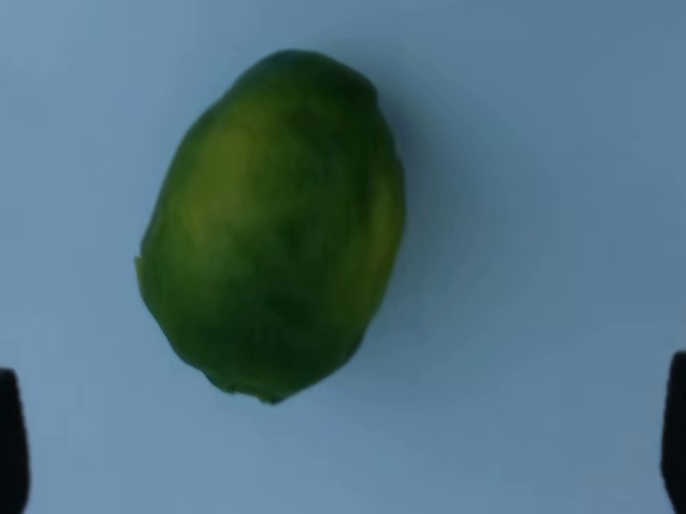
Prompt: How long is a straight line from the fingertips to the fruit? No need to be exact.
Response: The fruit sits 6 cm from the gripper's fingertips.

